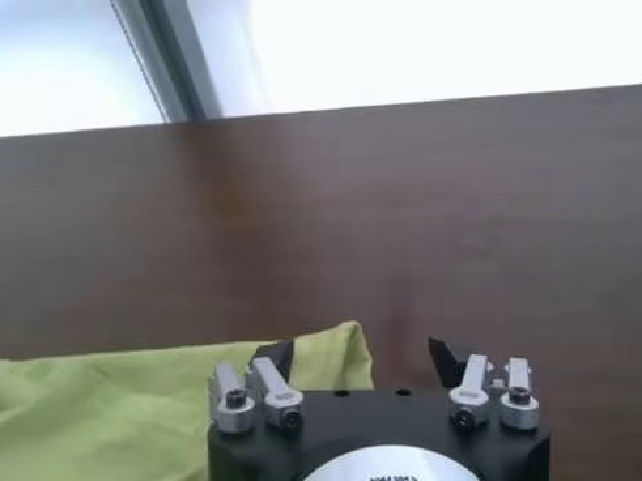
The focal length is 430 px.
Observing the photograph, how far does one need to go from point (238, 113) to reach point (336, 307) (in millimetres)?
529

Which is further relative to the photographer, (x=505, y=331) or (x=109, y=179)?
(x=109, y=179)

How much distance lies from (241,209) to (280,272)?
9.8 cm

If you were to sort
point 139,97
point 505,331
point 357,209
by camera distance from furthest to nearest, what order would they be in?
point 139,97
point 357,209
point 505,331

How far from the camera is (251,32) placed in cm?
64.3

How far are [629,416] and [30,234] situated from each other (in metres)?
0.510

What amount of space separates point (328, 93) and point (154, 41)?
0.904ft

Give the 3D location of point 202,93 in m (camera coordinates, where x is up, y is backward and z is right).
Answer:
(0.240, -0.717, -0.194)

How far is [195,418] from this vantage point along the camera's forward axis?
0.841ft

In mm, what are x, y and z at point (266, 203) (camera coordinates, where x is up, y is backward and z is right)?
(34, -402, -50)

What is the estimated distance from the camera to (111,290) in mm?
351

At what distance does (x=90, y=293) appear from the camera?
1.164ft

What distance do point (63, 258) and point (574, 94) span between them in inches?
21.19

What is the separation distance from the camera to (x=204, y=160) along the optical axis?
1.597 feet

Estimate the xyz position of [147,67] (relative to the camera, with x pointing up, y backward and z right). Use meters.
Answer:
(0.274, -0.697, -0.274)

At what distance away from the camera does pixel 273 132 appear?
505 mm

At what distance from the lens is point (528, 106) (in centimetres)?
44.7

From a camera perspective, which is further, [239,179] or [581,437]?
[239,179]

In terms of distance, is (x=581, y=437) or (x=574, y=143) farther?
(x=574, y=143)

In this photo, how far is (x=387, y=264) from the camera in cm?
31.6

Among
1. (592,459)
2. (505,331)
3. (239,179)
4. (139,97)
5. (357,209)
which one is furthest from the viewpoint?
(139,97)

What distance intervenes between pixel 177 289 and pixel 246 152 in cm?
20.0

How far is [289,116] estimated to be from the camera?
528 mm
